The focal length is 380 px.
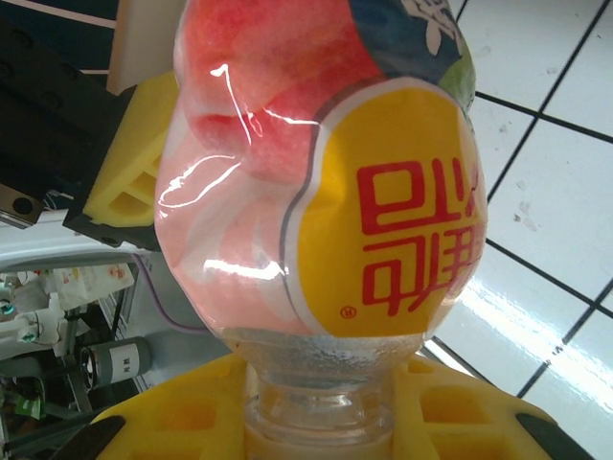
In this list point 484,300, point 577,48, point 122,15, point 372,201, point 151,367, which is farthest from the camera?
point 151,367

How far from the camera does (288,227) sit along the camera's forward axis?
6.3cm

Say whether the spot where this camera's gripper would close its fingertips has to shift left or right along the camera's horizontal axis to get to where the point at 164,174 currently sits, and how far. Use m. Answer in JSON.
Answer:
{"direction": "left", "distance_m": 0.031}

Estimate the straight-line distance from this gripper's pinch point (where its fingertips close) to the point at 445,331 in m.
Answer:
0.276

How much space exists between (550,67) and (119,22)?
1.934ft

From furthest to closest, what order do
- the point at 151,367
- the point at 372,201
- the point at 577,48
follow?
the point at 151,367
the point at 577,48
the point at 372,201

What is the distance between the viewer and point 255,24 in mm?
62

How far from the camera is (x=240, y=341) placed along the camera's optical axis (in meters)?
0.072

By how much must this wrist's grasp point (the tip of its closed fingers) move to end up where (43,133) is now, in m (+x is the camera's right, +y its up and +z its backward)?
(-0.101, 0.072, -0.048)

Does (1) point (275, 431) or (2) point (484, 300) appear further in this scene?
(2) point (484, 300)

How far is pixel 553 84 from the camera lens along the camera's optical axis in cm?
27.1

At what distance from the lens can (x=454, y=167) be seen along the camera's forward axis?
0.067 m

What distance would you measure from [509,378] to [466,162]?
294mm

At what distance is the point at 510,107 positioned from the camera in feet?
0.959

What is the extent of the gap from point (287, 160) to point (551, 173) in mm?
281

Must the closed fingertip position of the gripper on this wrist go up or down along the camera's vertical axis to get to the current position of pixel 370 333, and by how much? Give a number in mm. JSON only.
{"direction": "up", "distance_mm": 17}

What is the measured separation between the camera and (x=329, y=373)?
6.9 cm

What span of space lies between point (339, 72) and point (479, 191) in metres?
0.035

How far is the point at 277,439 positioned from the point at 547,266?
27.9cm

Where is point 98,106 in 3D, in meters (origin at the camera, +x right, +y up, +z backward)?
(-0.085, 0.052, -0.154)

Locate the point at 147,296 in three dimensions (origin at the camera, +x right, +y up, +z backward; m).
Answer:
(-0.336, -0.133, -0.800)

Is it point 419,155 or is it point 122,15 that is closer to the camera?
point 419,155

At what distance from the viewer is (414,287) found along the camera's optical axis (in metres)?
0.067

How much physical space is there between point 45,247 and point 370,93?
0.437 metres

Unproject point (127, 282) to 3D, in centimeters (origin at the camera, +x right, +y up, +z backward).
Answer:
(-39.6, -10.7, -83.6)

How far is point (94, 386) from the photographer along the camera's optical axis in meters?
0.721
